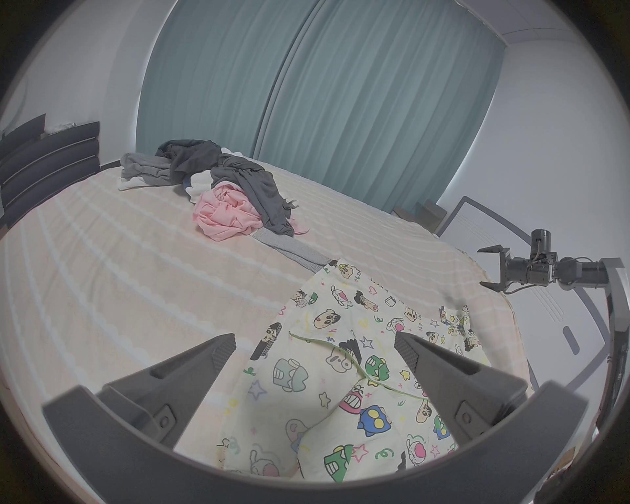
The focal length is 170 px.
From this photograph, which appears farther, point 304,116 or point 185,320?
point 304,116

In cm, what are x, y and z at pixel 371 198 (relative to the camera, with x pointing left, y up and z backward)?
(-52.4, 49.1, -148.0)

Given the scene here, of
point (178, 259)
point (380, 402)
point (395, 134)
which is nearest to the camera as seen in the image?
point (380, 402)

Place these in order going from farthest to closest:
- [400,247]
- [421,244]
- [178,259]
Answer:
[421,244], [400,247], [178,259]

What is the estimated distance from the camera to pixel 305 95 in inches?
39.65

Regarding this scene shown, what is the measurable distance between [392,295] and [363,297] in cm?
9.5

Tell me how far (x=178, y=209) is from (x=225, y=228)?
6.74 inches

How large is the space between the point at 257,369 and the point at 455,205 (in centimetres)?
173.7

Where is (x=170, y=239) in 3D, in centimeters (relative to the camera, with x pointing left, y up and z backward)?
(29.3, 2.6, -28.0)

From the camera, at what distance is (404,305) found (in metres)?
0.39

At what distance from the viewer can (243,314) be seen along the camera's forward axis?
0.24 m

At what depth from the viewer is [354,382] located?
0.652 ft

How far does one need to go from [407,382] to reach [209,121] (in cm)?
194.7

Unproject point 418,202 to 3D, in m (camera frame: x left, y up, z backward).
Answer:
(-1.048, 0.495, -1.514)

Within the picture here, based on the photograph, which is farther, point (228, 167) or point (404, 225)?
point (404, 225)

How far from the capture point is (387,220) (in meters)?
1.02

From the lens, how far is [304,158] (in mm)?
1297

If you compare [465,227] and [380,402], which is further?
[465,227]

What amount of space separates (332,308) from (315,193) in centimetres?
72.8

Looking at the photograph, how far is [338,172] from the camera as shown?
1344mm

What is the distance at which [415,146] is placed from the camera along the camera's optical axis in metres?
1.16

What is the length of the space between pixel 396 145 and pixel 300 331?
1.54m

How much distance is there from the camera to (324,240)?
0.51 metres
